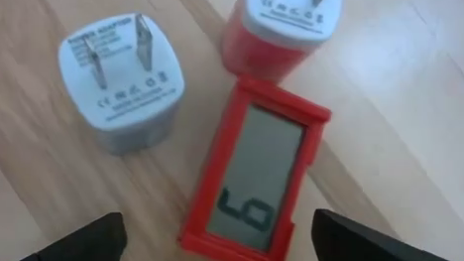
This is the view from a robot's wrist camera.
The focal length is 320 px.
Q1. With the origin at the white adapter at (x=122, y=73) and x increasing to the right in the image, is the grey display at (x=245, y=211)'s x coordinate negative or positive?
A1. Positive

Q2. If the white adapter at (x=122, y=73) were pushed sideways toward the image's nearest edge, would it go left or right?
A2. Left

Q3. If this picture were rotated 90 degrees clockwise, which of the grey display at (x=245, y=211) or the white adapter at (x=122, y=73) would be further left?
A3. The grey display

